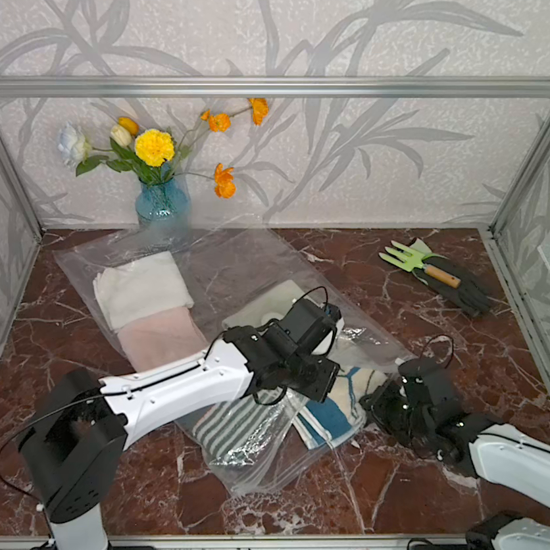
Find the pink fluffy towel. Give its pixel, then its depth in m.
(163, 337), 1.006 m
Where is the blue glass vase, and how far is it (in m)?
(158, 208), 1.128 m
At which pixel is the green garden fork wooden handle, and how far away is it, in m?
(433, 272), 1.119 m
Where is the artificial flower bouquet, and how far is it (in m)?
(152, 155), 0.922 m
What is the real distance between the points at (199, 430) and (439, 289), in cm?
61.8
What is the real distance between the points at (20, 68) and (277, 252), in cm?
66.6
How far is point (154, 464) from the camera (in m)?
0.865
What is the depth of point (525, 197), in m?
1.152
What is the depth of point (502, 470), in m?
0.583
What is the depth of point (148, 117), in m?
1.034
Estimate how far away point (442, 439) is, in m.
0.661
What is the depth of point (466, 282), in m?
1.101
